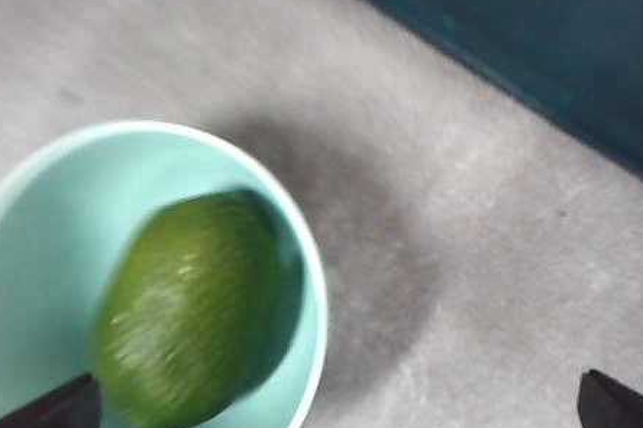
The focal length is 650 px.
> How much left-right adjustment before the fingers are lined up with the dark tray at (627, 13), in inches?
3.8 to the right
> how far left or right do the fingers have to go to be in line with the bowl at (45, 242)
I need it in inches.
4.0 to the left
> How far does the arm still need to advance before the fingertips are even with the dark tray at (627, 13), in inches? Leave out the unit.
5.1
